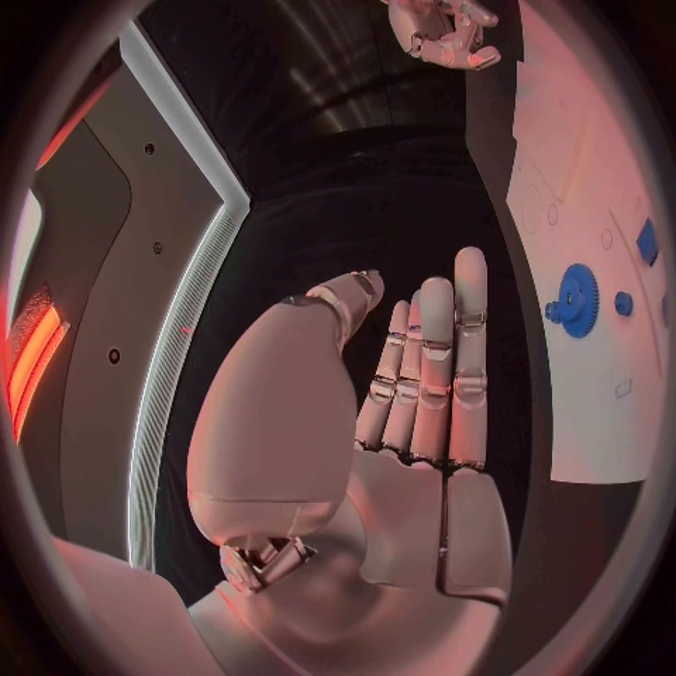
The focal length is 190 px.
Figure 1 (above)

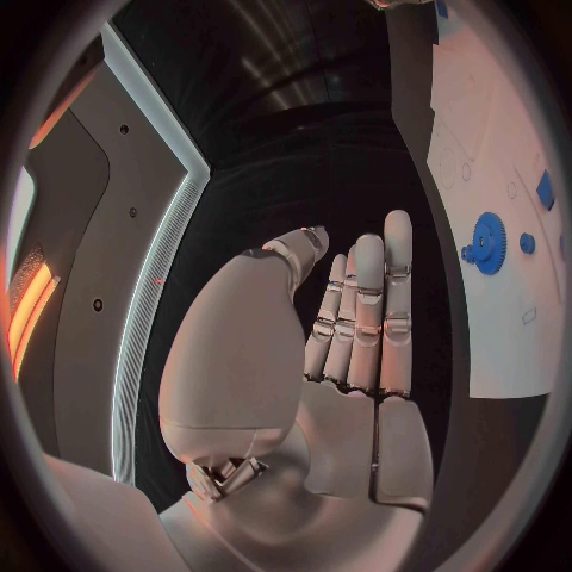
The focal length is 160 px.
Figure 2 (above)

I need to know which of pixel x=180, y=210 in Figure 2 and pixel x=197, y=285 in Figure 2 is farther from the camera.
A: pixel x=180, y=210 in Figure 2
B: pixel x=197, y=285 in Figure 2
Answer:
A
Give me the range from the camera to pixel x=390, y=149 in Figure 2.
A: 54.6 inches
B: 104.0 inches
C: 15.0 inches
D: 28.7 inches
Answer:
D
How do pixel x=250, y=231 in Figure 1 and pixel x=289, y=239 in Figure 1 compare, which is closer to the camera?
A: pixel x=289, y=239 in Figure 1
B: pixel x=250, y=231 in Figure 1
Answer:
A
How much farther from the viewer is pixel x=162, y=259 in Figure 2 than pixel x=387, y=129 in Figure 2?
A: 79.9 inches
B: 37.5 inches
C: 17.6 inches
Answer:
C
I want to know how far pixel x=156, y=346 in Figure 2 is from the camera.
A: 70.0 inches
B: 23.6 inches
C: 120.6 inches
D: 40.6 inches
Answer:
D
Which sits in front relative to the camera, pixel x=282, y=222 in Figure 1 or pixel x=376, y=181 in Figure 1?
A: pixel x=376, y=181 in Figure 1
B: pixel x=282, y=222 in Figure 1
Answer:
A
